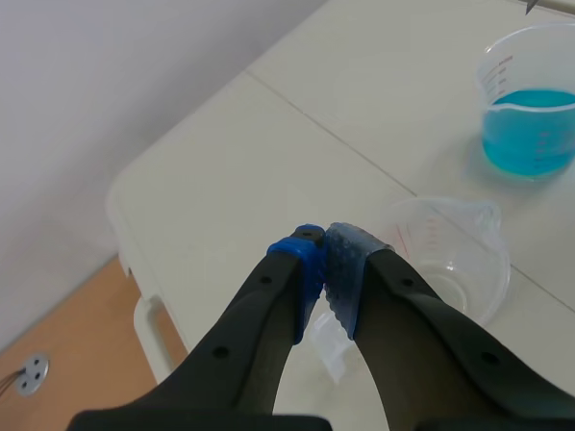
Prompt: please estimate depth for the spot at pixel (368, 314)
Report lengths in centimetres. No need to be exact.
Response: 9 centimetres

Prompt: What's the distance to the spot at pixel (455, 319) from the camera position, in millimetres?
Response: 68 millimetres

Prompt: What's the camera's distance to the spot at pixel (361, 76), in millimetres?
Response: 453 millimetres

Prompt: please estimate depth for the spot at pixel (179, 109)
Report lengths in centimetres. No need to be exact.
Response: 69 centimetres

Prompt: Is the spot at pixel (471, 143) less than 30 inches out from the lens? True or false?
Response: true

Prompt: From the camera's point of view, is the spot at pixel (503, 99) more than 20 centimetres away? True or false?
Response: true

